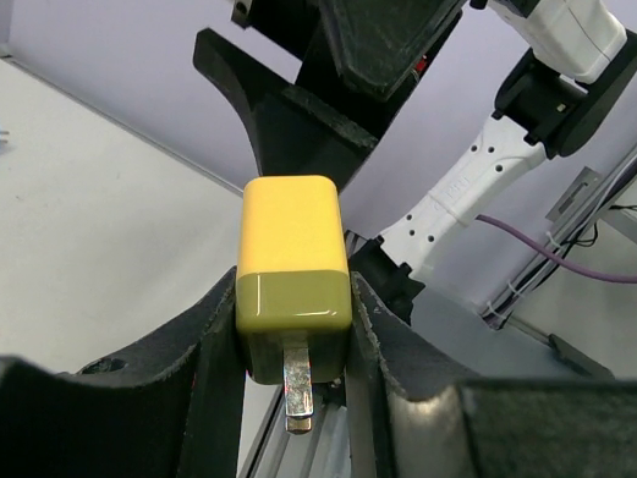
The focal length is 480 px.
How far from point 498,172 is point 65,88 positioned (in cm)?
78.3

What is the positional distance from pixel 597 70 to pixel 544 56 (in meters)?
0.06

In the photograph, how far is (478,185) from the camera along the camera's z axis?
0.50 meters

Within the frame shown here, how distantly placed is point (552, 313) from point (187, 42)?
0.82 metres

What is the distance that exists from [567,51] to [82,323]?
1.651 ft

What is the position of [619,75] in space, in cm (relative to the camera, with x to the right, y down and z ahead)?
(27.3, -14.8, 42.4)

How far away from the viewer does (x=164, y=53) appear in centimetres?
79.9

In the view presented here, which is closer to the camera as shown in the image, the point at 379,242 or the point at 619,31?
the point at 619,31

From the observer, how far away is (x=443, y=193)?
52.0 cm

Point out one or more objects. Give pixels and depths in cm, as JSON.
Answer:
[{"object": "yellow charger block", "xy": [292, 254], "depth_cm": 11.9}]

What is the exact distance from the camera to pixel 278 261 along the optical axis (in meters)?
0.12

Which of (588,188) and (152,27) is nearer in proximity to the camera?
(588,188)

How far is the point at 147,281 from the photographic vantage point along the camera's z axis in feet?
1.81

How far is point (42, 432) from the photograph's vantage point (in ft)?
0.10

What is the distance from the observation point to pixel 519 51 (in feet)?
2.20

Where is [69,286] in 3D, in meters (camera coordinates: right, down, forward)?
(-0.258, 0.049, 0.495)

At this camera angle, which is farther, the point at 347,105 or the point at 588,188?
the point at 588,188

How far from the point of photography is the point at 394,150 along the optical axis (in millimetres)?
786
